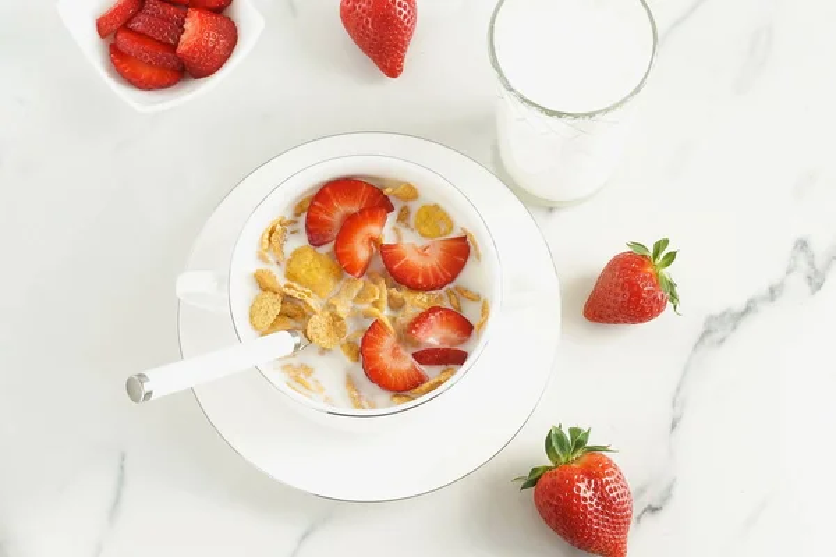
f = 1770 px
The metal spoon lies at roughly 665 millimetres from the camera.
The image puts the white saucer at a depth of 734 millimetres.
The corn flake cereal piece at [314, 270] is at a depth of 737 millimetres.
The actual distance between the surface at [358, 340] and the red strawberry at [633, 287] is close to 117 millimetres.
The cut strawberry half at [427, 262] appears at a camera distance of 739 millimetres.
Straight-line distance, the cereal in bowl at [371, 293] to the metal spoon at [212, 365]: 97 millimetres.
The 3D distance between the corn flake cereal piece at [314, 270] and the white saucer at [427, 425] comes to 79 millimetres.
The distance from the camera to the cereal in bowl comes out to 738 millimetres.
